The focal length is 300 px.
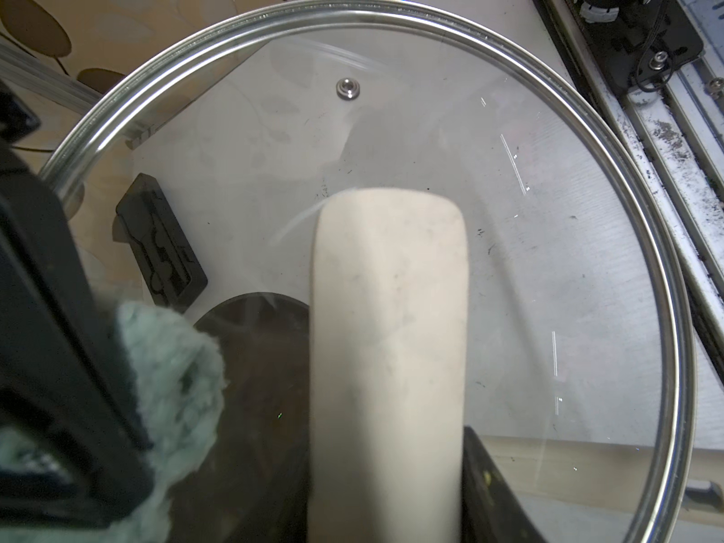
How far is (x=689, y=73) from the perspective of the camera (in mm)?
254

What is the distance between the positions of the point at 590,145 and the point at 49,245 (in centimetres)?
19.2

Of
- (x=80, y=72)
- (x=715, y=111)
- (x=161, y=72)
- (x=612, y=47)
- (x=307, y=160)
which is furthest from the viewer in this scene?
(x=80, y=72)

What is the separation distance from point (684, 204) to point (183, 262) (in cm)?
61.9

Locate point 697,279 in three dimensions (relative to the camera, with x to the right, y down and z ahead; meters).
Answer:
(0.291, 0.006, 0.237)

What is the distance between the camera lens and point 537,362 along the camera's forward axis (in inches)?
11.23

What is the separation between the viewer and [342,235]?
3.01 inches

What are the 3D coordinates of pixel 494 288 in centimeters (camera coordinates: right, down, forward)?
(14.2, 1.7, 31.1)

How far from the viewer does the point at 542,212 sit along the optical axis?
0.984 ft

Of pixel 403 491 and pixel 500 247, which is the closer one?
pixel 403 491

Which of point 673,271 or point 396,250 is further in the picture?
point 673,271

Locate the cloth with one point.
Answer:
(175, 376)

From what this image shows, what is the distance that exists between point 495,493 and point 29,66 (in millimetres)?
829

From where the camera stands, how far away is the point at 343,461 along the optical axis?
7.5 centimetres

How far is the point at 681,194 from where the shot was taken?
24.8 centimetres

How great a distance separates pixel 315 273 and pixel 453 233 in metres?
0.04

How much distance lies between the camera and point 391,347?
74 mm

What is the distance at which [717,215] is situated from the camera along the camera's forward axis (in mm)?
236
